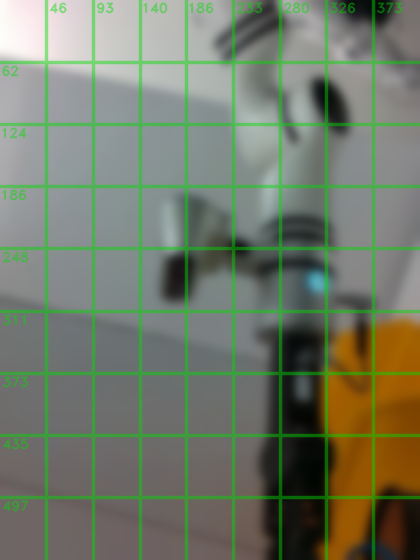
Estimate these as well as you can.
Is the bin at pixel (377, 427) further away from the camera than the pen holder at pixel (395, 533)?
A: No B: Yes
B
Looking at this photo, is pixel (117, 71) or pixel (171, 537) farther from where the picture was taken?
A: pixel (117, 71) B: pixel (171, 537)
A
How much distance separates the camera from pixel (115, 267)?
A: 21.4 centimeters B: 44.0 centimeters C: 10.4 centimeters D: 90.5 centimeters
D
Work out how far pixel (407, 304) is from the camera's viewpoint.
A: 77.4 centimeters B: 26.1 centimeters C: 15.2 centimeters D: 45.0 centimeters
A
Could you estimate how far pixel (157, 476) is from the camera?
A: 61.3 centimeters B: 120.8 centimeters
A
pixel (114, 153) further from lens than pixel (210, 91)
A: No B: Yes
A
